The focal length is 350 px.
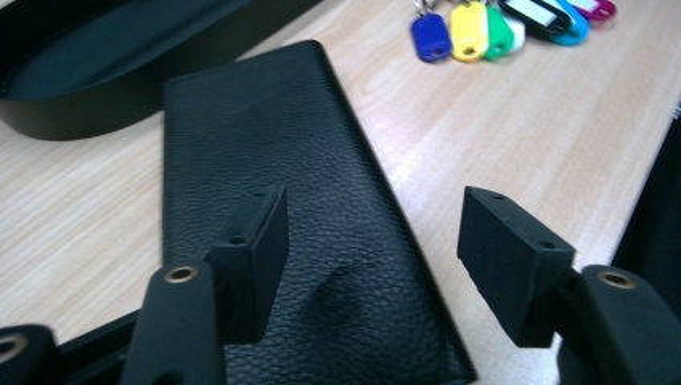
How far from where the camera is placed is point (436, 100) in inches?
7.64

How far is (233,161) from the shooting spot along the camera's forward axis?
15.9 centimetres

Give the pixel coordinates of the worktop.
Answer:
(530, 145)

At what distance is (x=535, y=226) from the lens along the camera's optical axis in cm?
7.5

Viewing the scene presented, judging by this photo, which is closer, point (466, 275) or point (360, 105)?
point (466, 275)

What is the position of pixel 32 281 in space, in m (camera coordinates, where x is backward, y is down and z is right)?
(-0.152, 0.039, -0.136)

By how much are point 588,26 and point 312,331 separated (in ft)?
0.76

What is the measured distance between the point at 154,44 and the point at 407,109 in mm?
197

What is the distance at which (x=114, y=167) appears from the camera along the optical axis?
18.8 centimetres

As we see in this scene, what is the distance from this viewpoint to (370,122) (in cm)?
18.9

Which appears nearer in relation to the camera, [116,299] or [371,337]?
[371,337]

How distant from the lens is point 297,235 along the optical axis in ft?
0.42

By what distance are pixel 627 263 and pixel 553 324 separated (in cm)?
9.8

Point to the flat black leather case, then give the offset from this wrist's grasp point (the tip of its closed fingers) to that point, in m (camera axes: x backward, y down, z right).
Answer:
(320, 183), offset (-0.033, -0.011, -0.018)

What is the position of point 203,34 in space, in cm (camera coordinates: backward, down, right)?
(-20.5, -9.4, -8.1)

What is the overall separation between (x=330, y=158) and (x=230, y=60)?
124 mm

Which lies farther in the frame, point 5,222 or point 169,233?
point 5,222

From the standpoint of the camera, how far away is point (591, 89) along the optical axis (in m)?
0.19

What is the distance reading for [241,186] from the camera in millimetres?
147
